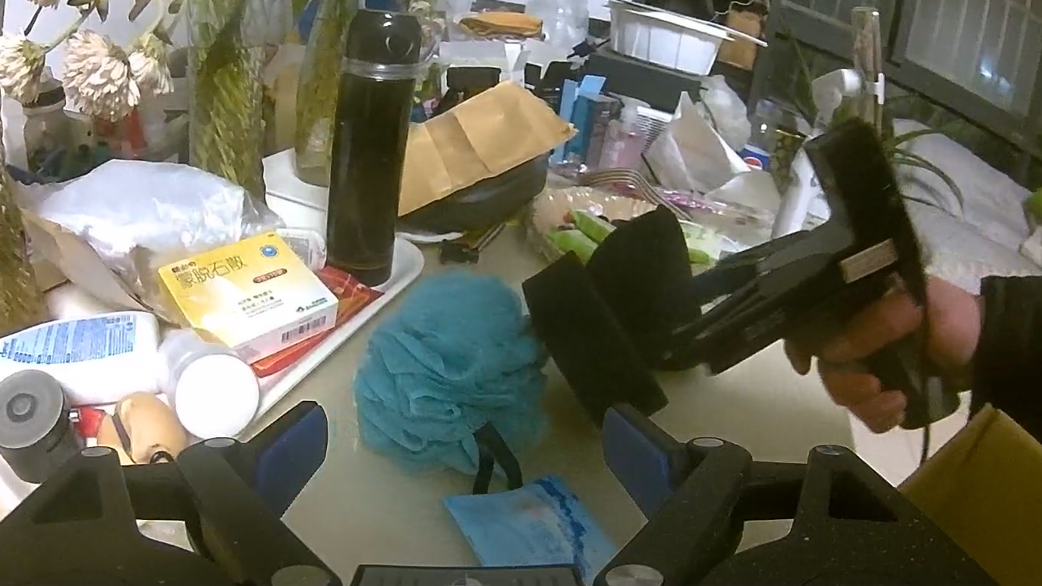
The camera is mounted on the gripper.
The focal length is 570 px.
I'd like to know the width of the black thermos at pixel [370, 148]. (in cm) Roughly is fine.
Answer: Approx. 6 cm
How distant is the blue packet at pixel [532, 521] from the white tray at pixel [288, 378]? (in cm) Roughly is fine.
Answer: Approx. 19 cm
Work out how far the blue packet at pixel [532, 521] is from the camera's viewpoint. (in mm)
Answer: Approx. 297 mm
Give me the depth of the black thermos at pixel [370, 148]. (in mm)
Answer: Approx. 451 mm
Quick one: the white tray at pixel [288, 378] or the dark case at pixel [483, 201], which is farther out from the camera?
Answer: The dark case
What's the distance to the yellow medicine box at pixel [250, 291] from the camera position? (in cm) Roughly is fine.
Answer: Approx. 40 cm
